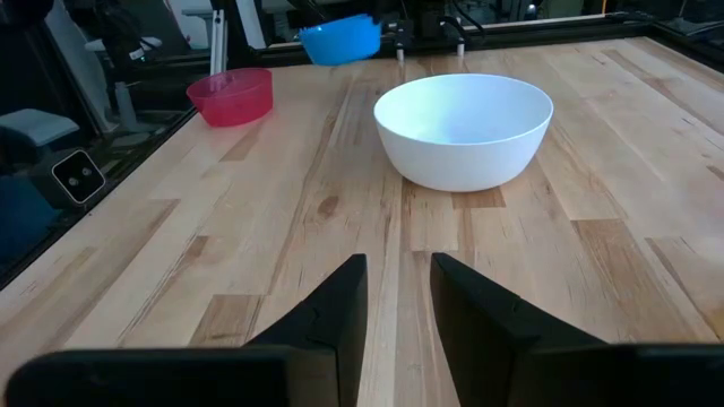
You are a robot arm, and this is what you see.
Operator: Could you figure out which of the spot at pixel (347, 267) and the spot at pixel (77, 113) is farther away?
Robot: the spot at pixel (77, 113)
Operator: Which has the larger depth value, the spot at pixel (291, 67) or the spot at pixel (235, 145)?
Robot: the spot at pixel (291, 67)
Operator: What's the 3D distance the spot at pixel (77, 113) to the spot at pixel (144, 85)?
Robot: about 0.140 m
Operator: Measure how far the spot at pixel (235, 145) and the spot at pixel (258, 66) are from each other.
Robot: about 0.327 m
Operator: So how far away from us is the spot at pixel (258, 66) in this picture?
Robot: about 0.717 m
